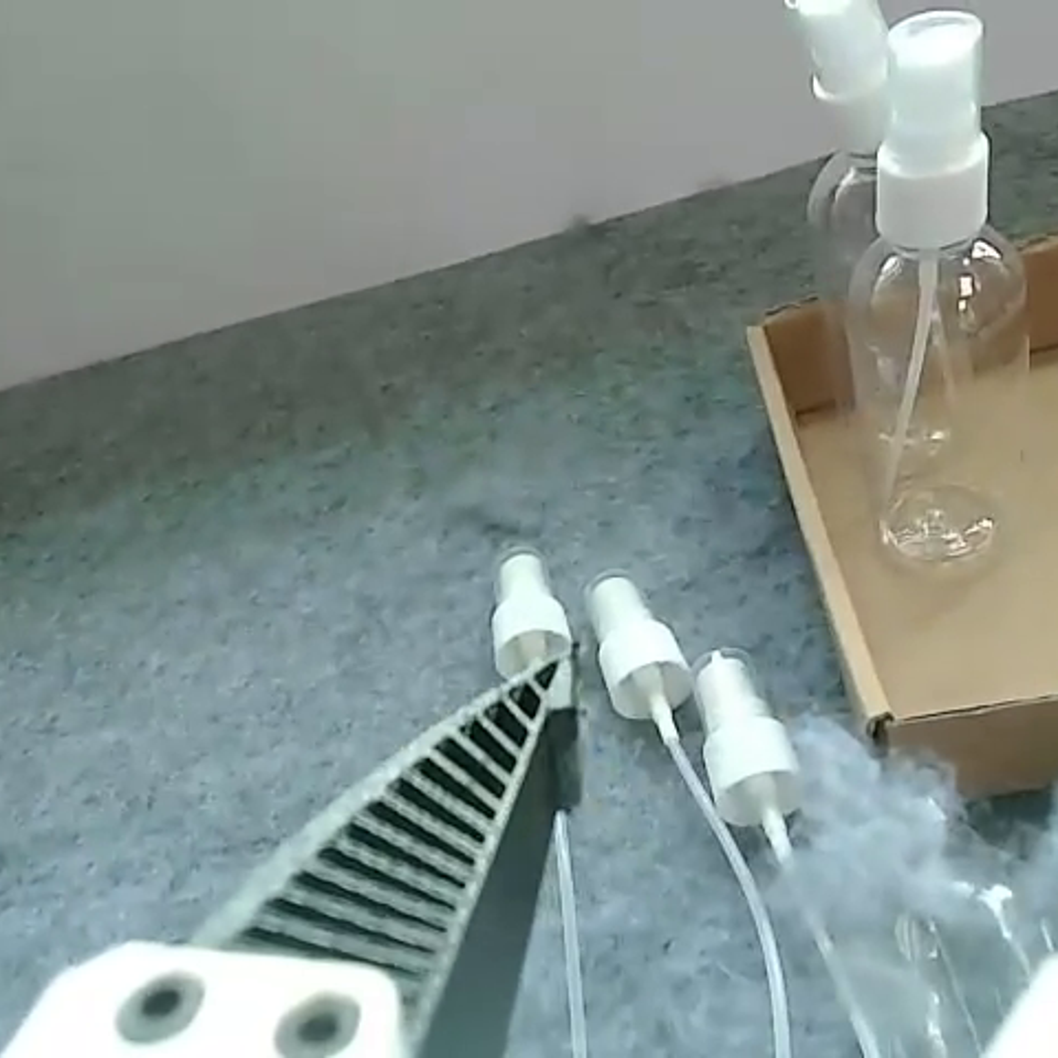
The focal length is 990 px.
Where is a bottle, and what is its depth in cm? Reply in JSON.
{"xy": [937, 307], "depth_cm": 21.6}
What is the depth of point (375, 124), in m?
0.427
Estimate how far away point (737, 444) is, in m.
0.333
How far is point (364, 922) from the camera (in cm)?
8.8
